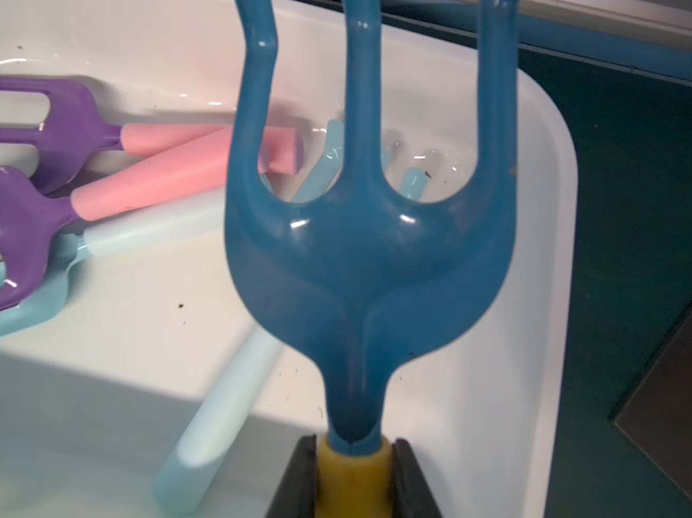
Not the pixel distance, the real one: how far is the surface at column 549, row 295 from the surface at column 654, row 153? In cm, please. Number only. 17
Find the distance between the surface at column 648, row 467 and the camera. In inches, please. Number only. 8
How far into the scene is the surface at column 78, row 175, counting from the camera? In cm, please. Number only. 20
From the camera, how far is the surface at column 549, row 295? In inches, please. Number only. 6
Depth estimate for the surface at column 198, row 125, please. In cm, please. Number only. 20
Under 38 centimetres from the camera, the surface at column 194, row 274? yes
